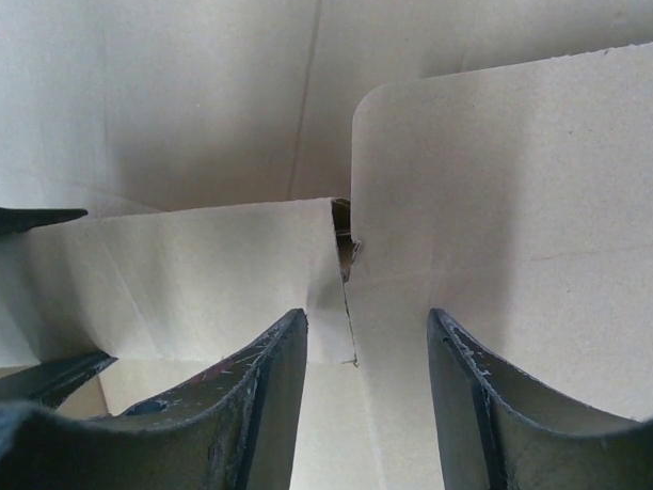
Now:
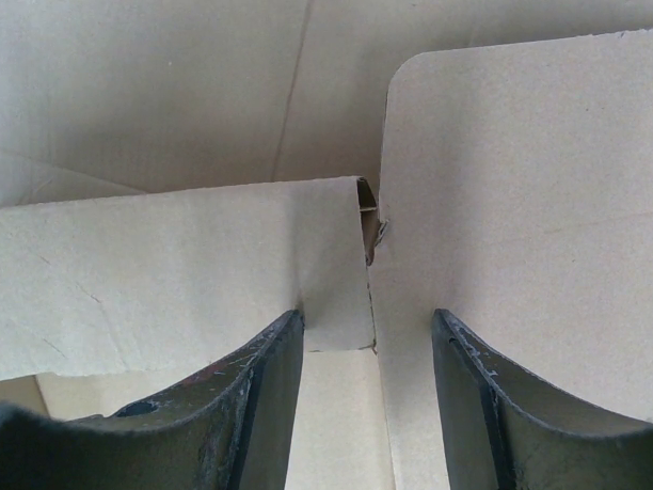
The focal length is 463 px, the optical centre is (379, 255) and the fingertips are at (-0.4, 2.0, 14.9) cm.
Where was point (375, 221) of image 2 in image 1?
[349, 241]
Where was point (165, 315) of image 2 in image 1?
[183, 316]
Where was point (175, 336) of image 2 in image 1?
[192, 335]
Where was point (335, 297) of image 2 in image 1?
[317, 310]
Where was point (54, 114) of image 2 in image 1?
[111, 152]
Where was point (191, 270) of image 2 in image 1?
[198, 278]
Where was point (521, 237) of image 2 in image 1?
[503, 263]
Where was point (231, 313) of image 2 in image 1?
[232, 318]
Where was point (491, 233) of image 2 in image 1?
[469, 257]
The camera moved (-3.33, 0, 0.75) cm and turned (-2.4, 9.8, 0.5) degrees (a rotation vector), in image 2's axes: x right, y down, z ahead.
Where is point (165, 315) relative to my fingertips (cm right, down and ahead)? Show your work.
Match in image 1: (183, 316)
Lens distortion: small
Corrected for the turn = (183, 316) rotated by (2.4, -9.8, -0.5) degrees = (83, 303)
Shift in x = 83 - 165 = -82 px
Pixels from centre = 83 - 379 = -296 px
Depth = (focal length * move right - pixels from centre * move ahead) / shift = (463 * (-3.33) - (-296) * 0.75) / (-82) = (-1541.79 - (-222)) / (-82) = -1319.79 / (-82) = 16.1 cm
Right of the camera = (x - centre x) * depth / focal length = (165 - 379) * 16.1 / 463 = -7.4 cm
Down from the camera = (y - centre y) * depth / focal length = (315 - 255) * 16.1 / 463 = 2.1 cm
Offset = (right, down, depth) - fingertips = (-7.4, 2.1, 16.1) - (-0.4, 2.0, 14.9) = (-7.0, 0.1, 1.2) cm
If I closed now, would that point be between the fingertips? no
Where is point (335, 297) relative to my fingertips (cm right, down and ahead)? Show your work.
Match in image 1: (317, 310)
Lens distortion: small
Corrected for the turn = (317, 310) rotated by (2.4, -9.8, -0.5) degrees = (235, 293)
Shift in x = 235 - 335 = -100 px
Pixels from centre = 235 - 379 = -144 px
Depth = (focal length * move right - pixels from centre * move ahead) / shift = (463 * (-3.33) - (-144) * 0.75) / (-100) = (-1541.79 - (-108)) / (-100) = -1433.79 / (-100) = 14.3 cm
Right of the camera = (x - centre x) * depth / focal length = (335 - 379) * 14.3 / 463 = -1.4 cm
Down from the camera = (y - centre y) * depth / focal length = (297 - 255) * 14.3 / 463 = 1.3 cm
Offset = (right, down, depth) - fingertips = (-1.4, 1.3, 14.3) - (-0.4, 2.0, 14.9) = (-1.0, -0.7, -0.6) cm
If I closed now, would that point be between the fingertips? yes
